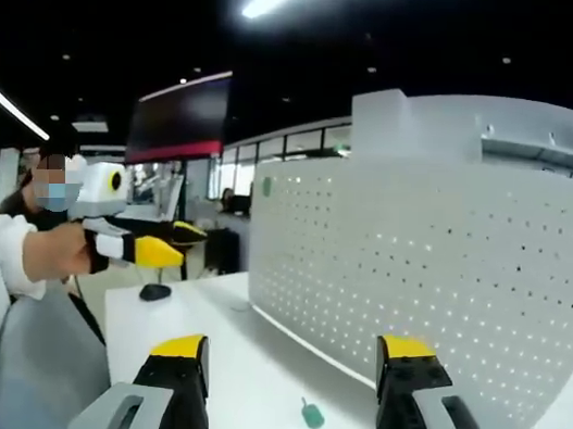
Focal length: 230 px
- If I'm looking through this camera, how far away is point (x=320, y=174)?
Options: 0.397m | 0.729m
- 0.397m
- What's the spatial distance between point (x=476, y=227) and point (x=363, y=149)?
Options: 2.816m | 1.290m
- 2.816m
- Please report the distance between the lens and point (x=191, y=361).
Options: 0.078m | 0.034m | 0.051m
- 0.078m
- From the camera's point of view, is point (x=354, y=199) or point (x=476, y=227) farther away?
Options: point (x=354, y=199) | point (x=476, y=227)
- point (x=354, y=199)
- Distance to point (x=363, y=149) exceeds distance to point (x=183, y=270) by how much?
Options: 1.777m | 0.500m | 0.943m | 0.265m
- 1.777m
- Point (x=402, y=277) is how far from the camera?
Options: 0.276m | 0.405m
- 0.276m
- I want to know how far point (x=191, y=361) is from point (x=354, y=199).
Options: 0.546m | 0.181m | 0.104m | 0.314m
- 0.314m
